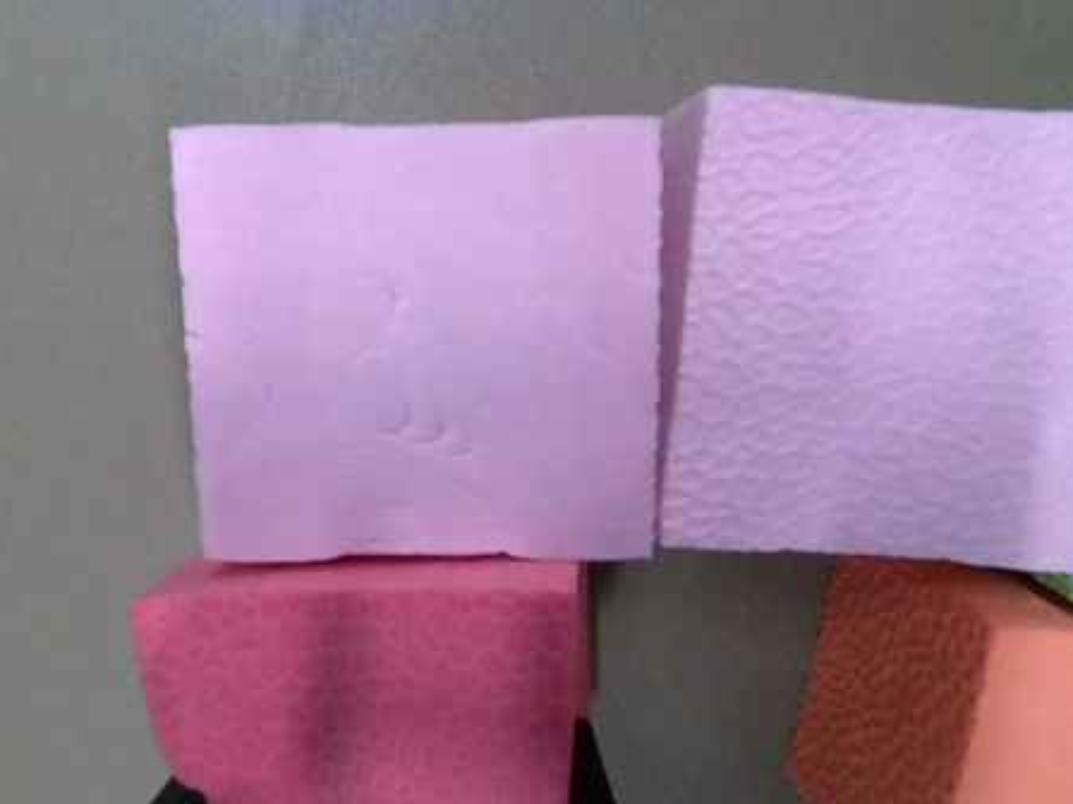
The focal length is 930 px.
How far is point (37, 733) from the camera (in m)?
0.204
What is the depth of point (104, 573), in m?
0.196
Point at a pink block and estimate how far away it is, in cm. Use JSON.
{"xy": [370, 714], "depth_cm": 12.5}
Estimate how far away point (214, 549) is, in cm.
13.0
